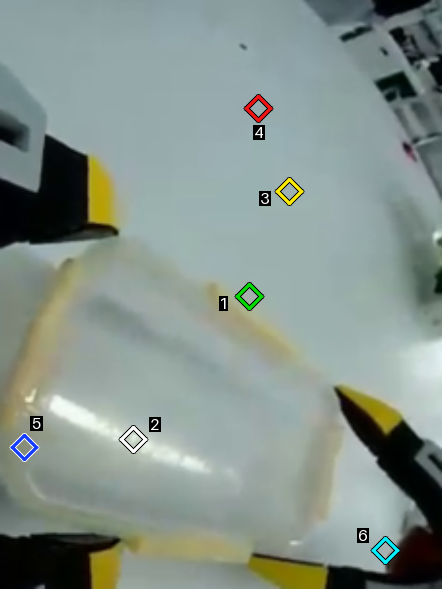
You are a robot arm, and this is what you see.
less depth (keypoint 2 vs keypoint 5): Keypoint 5.
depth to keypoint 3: 34.2 cm.
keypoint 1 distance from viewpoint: 27.0 cm.
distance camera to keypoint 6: 33.5 cm.
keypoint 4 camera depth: 34.6 cm.
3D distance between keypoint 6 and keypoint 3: 48.7 cm.
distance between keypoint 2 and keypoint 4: 35.2 cm.
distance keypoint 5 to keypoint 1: 19.3 cm.
